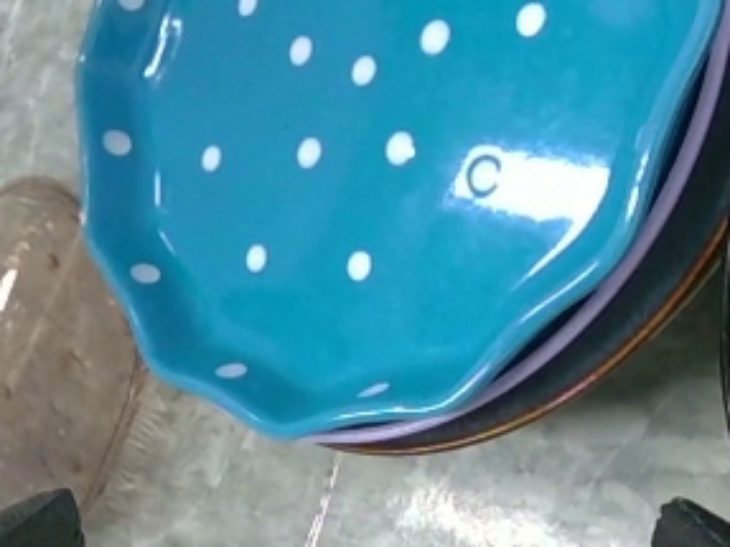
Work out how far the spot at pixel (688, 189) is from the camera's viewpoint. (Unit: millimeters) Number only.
209
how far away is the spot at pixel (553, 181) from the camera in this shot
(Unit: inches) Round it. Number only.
9
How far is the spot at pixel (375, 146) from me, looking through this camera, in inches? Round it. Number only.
10
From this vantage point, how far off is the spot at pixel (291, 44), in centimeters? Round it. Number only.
29
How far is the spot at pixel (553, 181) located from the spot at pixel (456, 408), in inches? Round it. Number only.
2
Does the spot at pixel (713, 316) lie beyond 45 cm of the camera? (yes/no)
No
